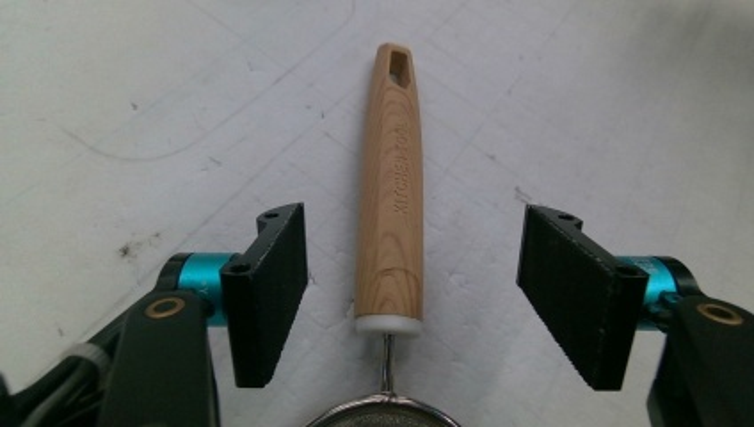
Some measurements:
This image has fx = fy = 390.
[request] Does the wooden handle at x=392, y=194 measure wider than 1 cm across? True or false?
[reply] true
[request] Along the viewing direction, how far away is the wooden handle at x=392, y=194 in cm?
[reply] Close to 12.8 cm.
